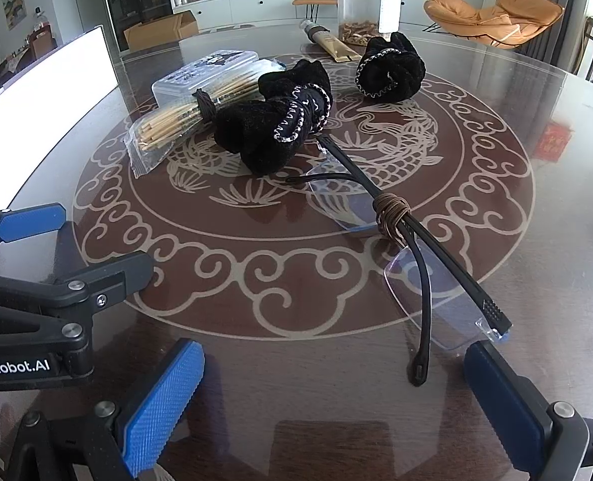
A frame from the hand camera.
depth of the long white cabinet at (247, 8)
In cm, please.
211.8 centimetres from the camera.
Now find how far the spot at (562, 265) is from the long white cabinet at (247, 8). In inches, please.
Around 115.1 inches, point to point.
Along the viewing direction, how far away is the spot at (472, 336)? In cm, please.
I'd estimate 10.5 centimetres.
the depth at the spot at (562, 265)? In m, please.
Looks like 0.117 metres.
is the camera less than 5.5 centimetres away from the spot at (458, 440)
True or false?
False
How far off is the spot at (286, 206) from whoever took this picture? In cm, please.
15.7 centimetres from the camera.
